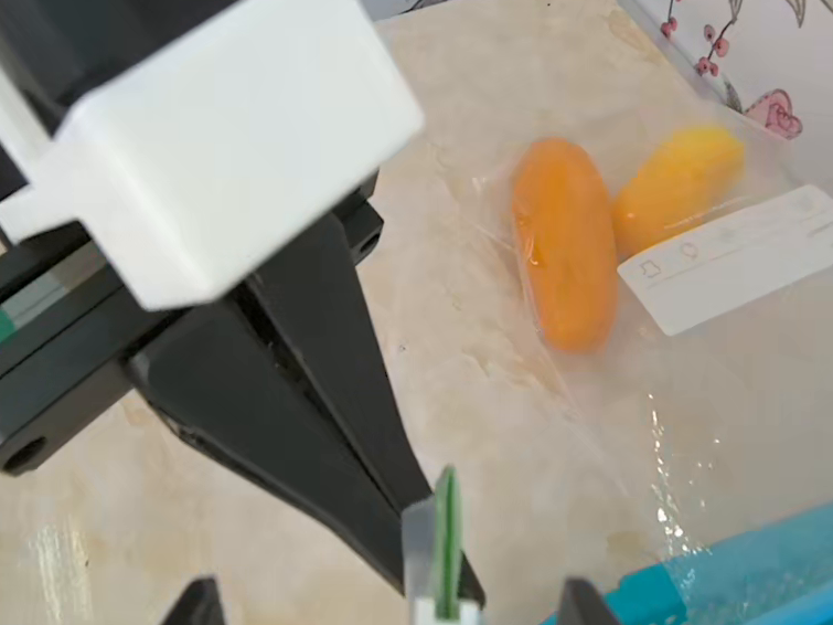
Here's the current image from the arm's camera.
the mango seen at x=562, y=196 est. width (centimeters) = 6
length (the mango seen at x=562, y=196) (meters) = 0.14
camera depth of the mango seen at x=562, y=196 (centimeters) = 50
